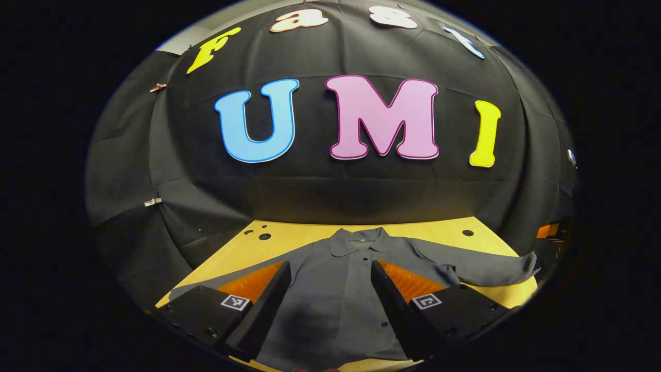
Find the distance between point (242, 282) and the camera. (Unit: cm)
about 9.7 centimeters
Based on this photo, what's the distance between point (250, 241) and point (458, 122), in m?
about 0.910 meters
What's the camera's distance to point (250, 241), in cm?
about 58.1 centimeters
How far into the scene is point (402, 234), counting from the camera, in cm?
about 55.7 centimeters
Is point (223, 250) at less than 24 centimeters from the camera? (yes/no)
no
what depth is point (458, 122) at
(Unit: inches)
about 14.9 inches
